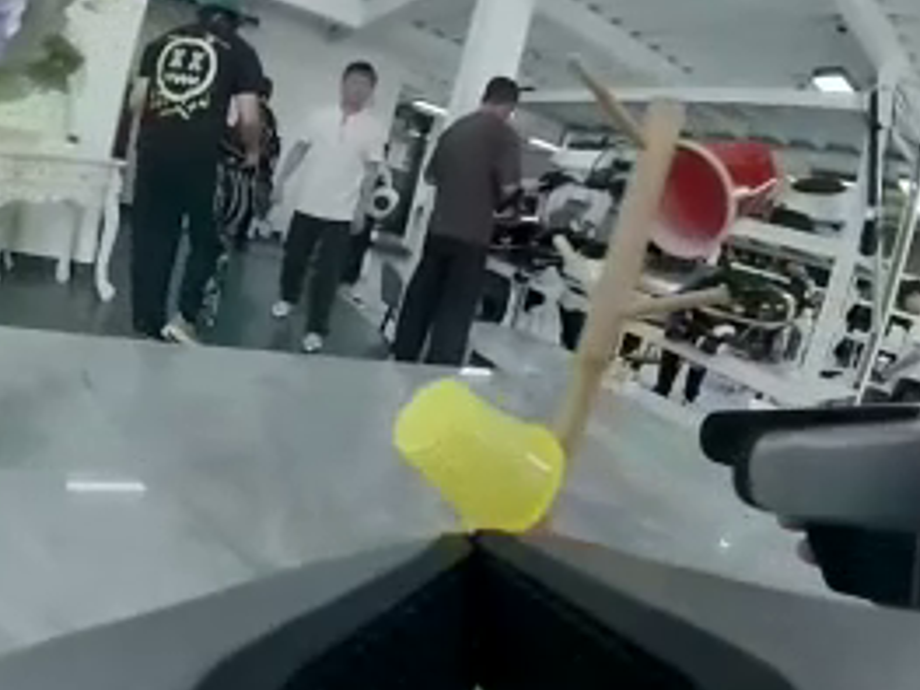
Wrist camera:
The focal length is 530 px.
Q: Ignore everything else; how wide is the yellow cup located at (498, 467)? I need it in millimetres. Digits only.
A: 57
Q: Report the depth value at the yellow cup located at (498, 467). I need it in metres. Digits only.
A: 0.269
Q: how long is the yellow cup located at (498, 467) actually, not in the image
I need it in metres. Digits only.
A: 0.095
